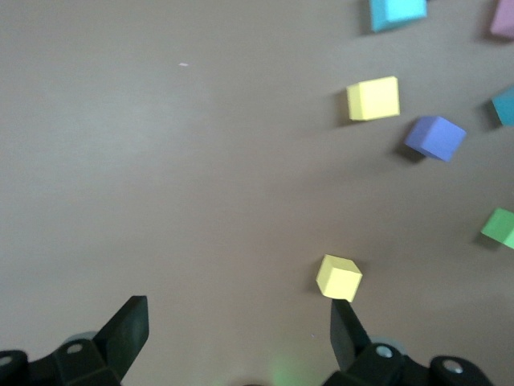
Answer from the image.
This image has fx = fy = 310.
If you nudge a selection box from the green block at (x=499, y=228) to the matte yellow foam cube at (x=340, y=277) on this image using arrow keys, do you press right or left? left
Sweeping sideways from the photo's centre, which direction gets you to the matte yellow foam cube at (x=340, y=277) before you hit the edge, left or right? right
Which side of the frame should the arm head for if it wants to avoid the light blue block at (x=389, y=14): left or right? left
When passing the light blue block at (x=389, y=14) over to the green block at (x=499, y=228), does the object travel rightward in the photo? yes
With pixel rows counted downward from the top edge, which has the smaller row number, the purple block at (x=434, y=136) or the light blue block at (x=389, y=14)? the light blue block
